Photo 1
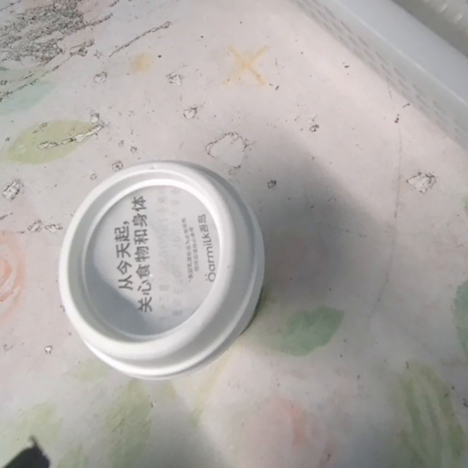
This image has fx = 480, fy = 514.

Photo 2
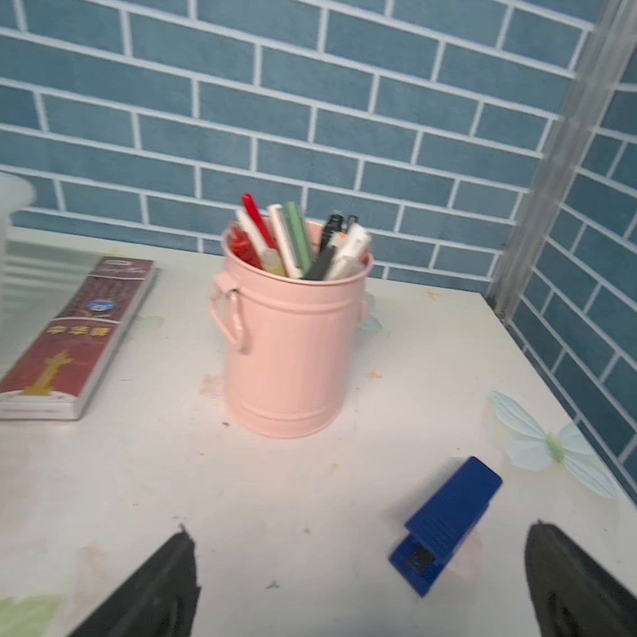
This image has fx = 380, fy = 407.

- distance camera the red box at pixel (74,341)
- 27.6 cm
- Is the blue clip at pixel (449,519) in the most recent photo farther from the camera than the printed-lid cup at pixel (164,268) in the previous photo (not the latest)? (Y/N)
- Y
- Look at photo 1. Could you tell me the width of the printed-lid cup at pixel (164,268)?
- 6.9 cm
